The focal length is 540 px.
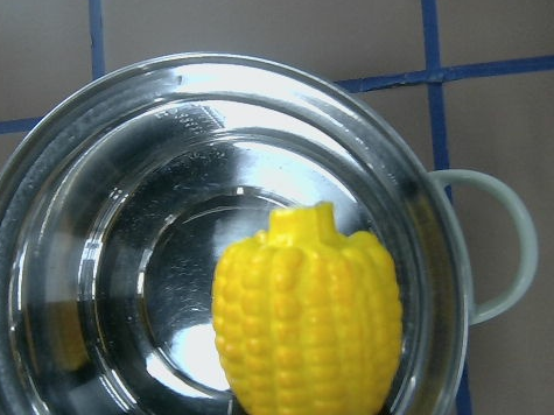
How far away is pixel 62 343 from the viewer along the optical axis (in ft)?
0.991

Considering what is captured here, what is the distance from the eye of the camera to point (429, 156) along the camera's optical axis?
1.233ft

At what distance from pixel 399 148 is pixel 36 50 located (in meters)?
0.316

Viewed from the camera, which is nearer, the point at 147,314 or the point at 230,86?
the point at 230,86

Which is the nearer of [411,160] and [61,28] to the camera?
[411,160]

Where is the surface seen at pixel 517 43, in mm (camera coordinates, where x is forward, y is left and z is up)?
(376, -163, 111)

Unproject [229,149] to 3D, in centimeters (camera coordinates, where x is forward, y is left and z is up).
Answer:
(32.2, 2.8, 3.4)

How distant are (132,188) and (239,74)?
0.357ft

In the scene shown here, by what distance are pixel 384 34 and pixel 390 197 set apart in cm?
18.0

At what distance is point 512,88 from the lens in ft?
1.225

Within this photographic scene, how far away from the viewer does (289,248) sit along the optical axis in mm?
130

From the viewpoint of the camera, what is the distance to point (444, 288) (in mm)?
237

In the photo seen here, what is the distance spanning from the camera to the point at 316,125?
268mm

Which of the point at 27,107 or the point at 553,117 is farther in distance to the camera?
the point at 27,107

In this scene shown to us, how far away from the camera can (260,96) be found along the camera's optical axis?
0.269 meters

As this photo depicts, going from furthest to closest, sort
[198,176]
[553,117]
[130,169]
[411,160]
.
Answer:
[553,117] → [198,176] → [130,169] → [411,160]

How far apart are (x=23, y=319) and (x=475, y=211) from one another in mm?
287

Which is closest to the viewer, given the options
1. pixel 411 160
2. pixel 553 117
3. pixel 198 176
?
pixel 411 160

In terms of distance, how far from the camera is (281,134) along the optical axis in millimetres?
297

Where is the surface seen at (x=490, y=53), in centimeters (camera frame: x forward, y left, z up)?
(37.7, -14.6, 10.5)

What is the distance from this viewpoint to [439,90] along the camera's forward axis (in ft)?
1.244

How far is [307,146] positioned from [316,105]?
38 mm

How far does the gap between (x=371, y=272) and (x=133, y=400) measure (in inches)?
9.72
